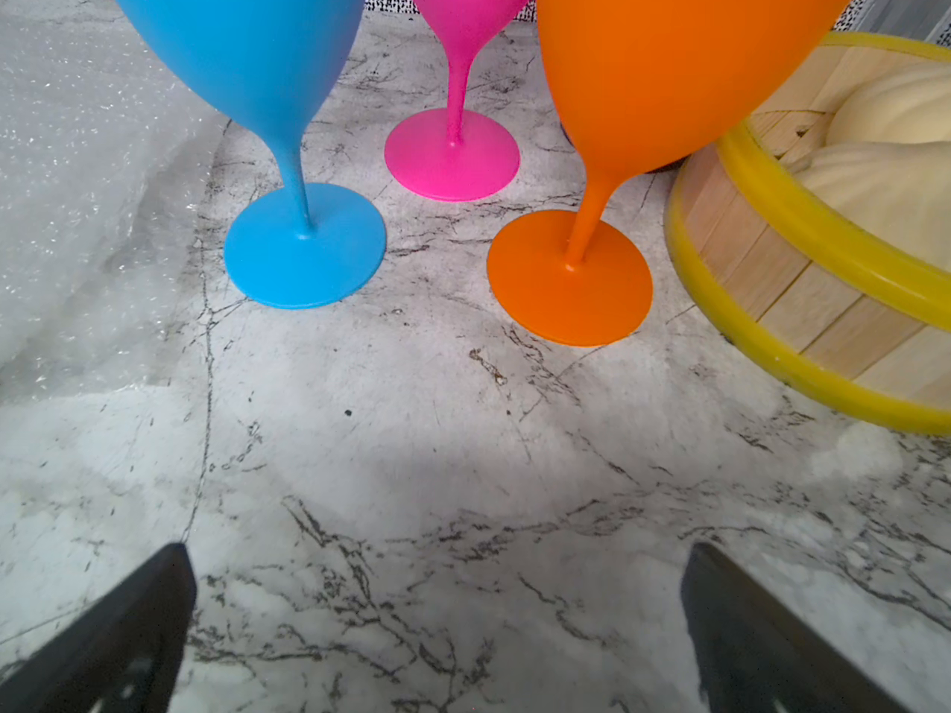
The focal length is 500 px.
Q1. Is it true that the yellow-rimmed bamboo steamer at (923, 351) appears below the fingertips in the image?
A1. No.

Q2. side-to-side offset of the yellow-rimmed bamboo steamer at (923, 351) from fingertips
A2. Roughly 15.7 centimeters right.

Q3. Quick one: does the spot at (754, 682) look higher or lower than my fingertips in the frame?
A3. In the frame, the spot at (754, 682) appears lower than the fingertips.

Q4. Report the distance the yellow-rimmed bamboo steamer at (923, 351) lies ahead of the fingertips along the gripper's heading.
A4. The yellow-rimmed bamboo steamer at (923, 351) is 7.8 centimeters ahead.

